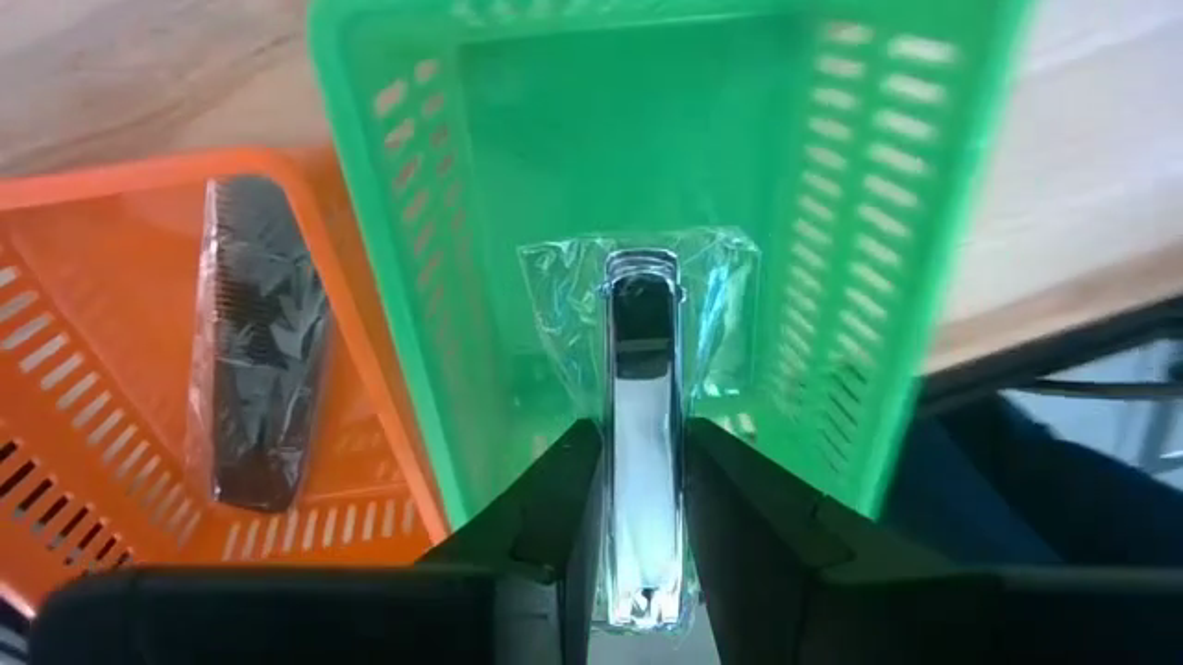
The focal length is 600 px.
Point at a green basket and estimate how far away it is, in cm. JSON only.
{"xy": [841, 278], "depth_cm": 15.0}
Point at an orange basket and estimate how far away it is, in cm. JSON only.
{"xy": [111, 241], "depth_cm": 15.6}
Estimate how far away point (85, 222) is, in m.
0.152
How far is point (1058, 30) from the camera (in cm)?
15.3
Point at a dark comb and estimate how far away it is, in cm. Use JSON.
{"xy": [250, 342], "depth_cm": 17.3}
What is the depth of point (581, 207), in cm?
16.6
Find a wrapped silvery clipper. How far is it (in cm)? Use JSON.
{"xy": [640, 386], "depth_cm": 10.2}
